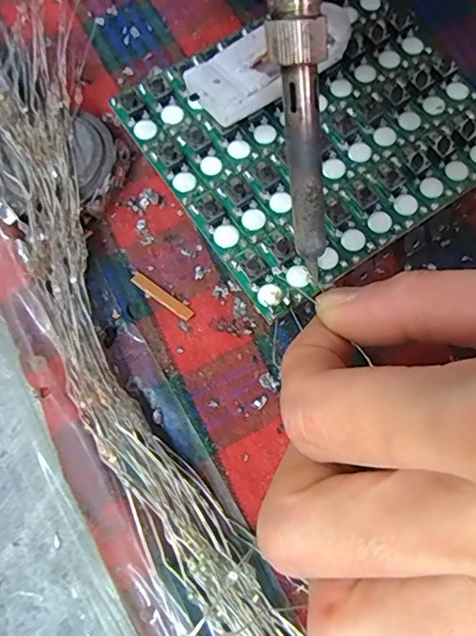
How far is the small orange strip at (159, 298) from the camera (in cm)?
15.4
